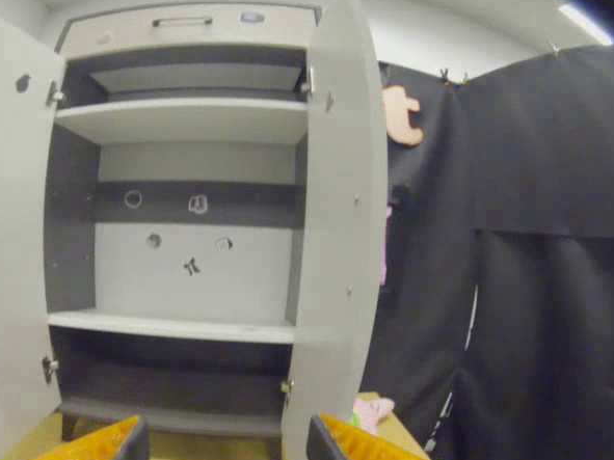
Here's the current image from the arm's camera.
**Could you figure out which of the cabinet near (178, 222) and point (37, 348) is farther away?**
The cabinet near (178, 222).

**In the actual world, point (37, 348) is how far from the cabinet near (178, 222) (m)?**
0.473 m.

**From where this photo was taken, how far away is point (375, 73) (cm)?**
30.9 cm.

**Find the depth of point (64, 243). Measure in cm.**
54.8 cm.

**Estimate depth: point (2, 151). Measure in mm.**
320 mm.

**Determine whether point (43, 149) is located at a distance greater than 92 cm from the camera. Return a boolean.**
False

